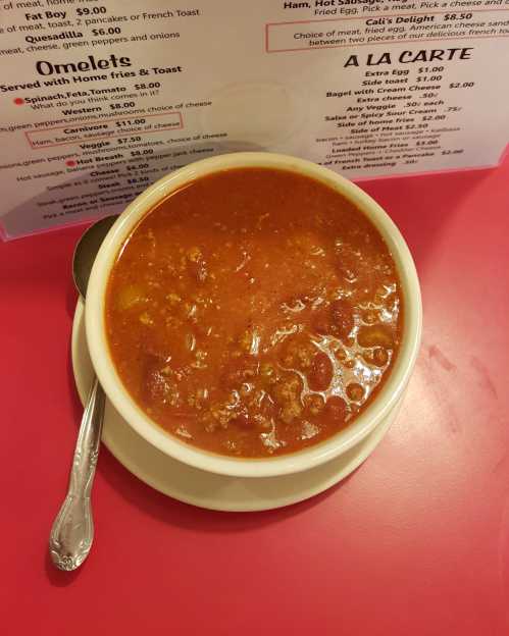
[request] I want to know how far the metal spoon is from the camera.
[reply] The metal spoon appears at a camera distance of 13.7 in.
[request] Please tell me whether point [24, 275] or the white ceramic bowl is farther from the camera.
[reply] Between the white ceramic bowl and point [24, 275], the one that lies farther from the camera is point [24, 275].
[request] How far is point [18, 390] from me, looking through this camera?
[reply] The photo places point [18, 390] at a depth of 14.8 in.
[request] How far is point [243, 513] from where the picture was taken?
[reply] In camera coordinates, point [243, 513] has a depth of 13.9 in.
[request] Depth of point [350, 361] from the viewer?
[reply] From where the picture was taken, point [350, 361] is about 13.5 in away.
